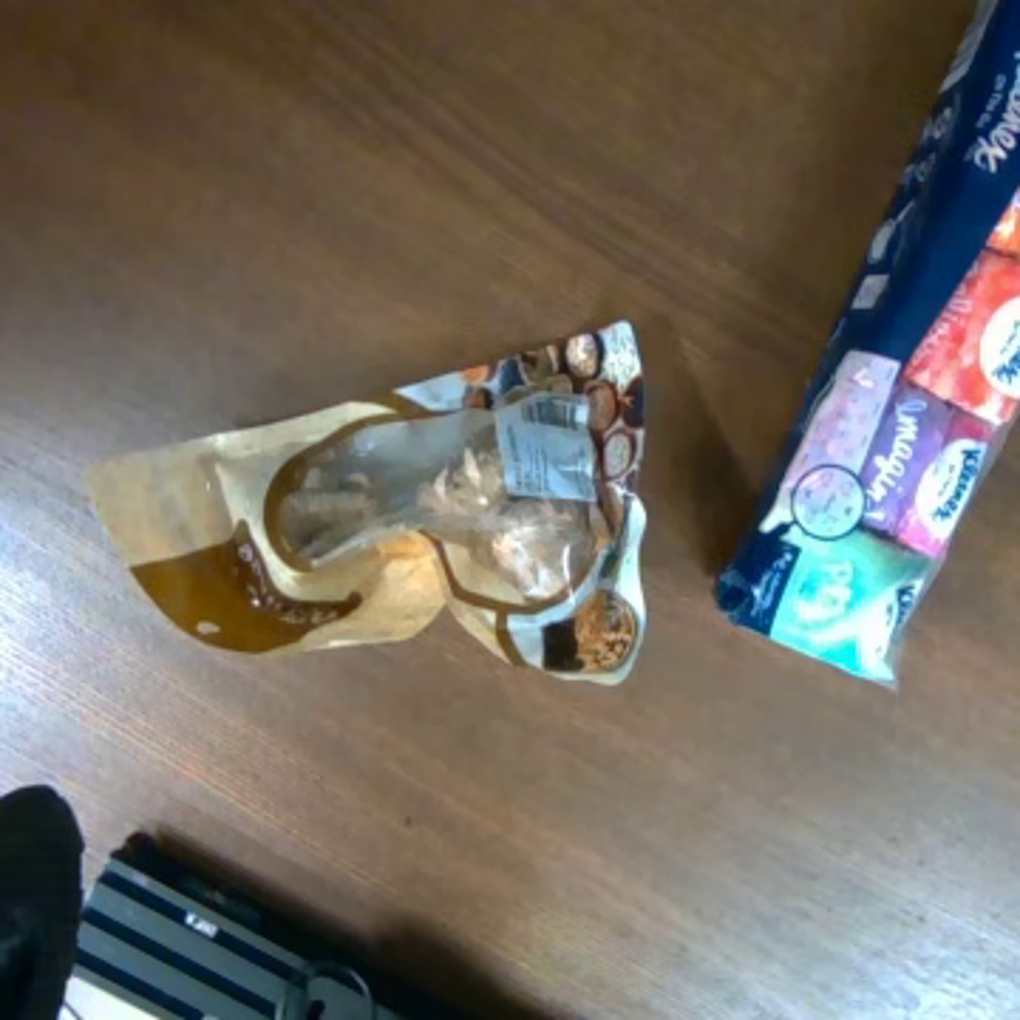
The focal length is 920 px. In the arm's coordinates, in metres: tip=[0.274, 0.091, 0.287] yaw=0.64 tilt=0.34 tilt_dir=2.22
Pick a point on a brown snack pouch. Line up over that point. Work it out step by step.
Brown snack pouch: pixel (432, 497)
Where the gripper would land: (625, 522)
Offset right in the picture ≈ -0.075 m
Offset up in the picture ≈ 0.008 m
Picture right, in the arm's axes = (cos(yaw), sin(yaw)) = (cos(0.64), sin(0.64)) = (0.802, 0.597)
Picture up, in the arm's axes = (-sin(yaw), cos(yaw)) = (-0.597, 0.802)
Move = offset right × picture right + offset up × picture up = -0.075 × (0.802, 0.597) + 0.008 × (-0.597, 0.802) = (-0.065, -0.038) m
New position = tip + move = (0.274, 0.091) + (-0.065, -0.038) = (0.209, 0.053) m
Distance to move = √((-0.065)² + (-0.038)²) = 0.075 m
Already lined up (within 0.02 m)? 0.075 ≥ 0.02, so no
